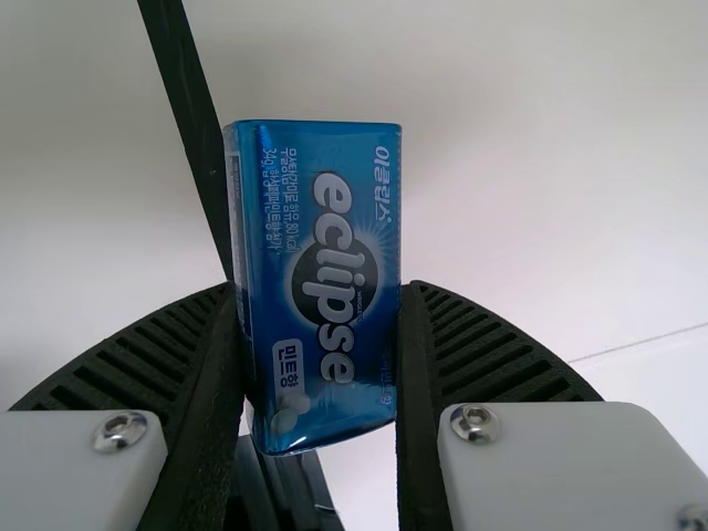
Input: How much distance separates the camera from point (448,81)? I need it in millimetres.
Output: 194 millimetres
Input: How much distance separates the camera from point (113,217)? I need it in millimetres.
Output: 194 millimetres
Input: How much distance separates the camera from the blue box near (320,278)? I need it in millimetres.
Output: 95 millimetres
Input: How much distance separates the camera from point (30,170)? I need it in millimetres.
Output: 189 millimetres
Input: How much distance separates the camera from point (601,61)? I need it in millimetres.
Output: 198 millimetres
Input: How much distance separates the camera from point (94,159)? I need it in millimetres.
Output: 190 millimetres
